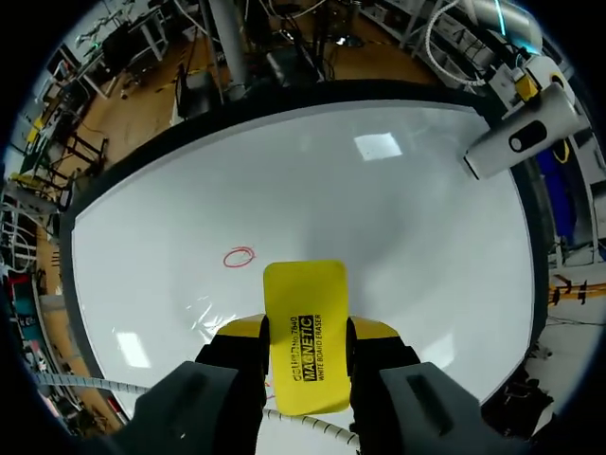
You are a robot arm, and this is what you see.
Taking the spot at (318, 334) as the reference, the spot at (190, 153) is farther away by 0.113 m.
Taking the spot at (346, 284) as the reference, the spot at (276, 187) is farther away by 0.098 m.
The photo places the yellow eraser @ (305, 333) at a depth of 0.093 m.
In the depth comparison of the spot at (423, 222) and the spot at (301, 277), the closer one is the spot at (301, 277).
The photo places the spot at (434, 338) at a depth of 0.183 m.
